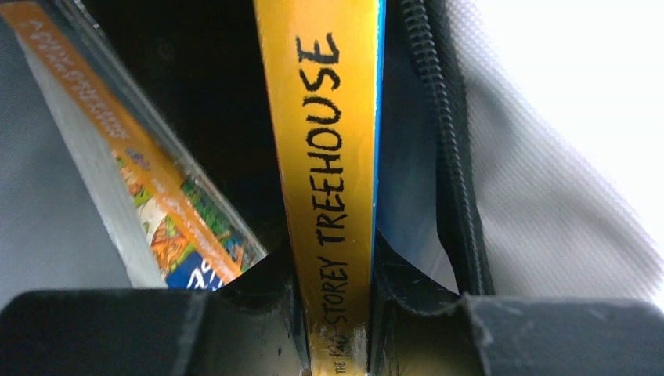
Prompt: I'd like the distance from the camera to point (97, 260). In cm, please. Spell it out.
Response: sixteen centimetres

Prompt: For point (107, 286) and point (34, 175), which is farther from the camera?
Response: point (107, 286)

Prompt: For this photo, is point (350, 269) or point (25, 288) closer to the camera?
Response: point (350, 269)

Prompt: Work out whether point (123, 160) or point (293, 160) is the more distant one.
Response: point (123, 160)

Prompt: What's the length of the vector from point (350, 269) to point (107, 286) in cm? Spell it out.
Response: fourteen centimetres

